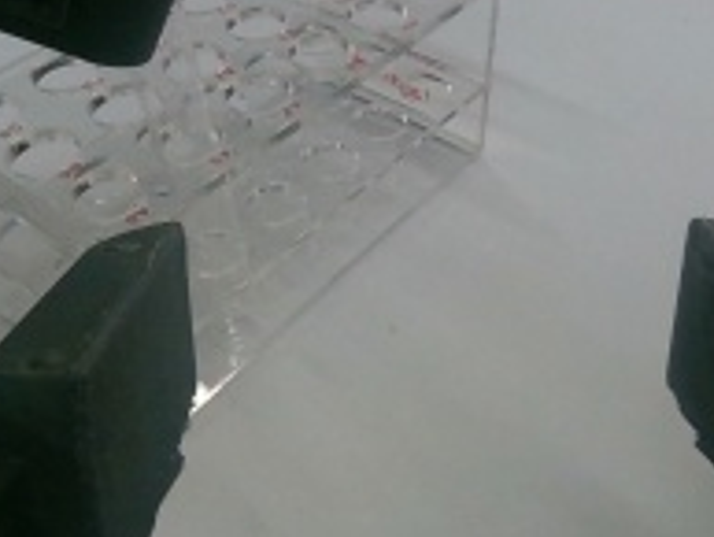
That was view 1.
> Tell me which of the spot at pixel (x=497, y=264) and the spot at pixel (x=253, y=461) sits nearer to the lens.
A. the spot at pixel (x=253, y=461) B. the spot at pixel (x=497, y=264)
A
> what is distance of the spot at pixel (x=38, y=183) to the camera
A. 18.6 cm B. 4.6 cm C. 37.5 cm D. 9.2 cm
A
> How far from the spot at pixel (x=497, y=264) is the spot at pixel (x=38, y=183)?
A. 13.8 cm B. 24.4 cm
A
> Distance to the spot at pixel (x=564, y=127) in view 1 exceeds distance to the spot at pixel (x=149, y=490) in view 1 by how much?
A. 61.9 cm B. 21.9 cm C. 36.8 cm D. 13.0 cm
B
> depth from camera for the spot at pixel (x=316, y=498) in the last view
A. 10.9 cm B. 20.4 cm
B
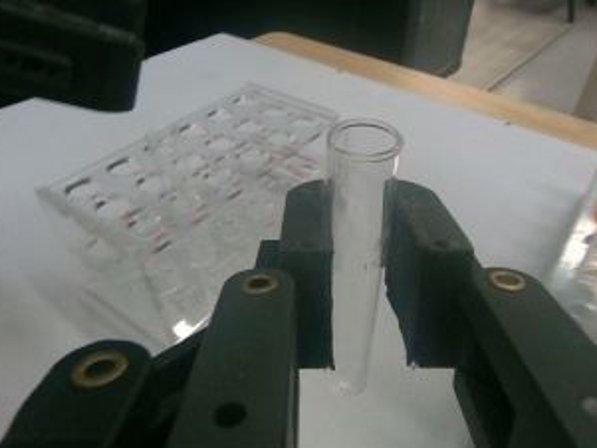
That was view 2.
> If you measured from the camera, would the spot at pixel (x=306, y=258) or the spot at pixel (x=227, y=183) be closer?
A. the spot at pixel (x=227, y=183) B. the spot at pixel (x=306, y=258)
B
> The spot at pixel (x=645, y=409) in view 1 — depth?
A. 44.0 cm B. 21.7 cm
B
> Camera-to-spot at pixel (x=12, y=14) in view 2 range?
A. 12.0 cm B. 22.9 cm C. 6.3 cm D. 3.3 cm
A
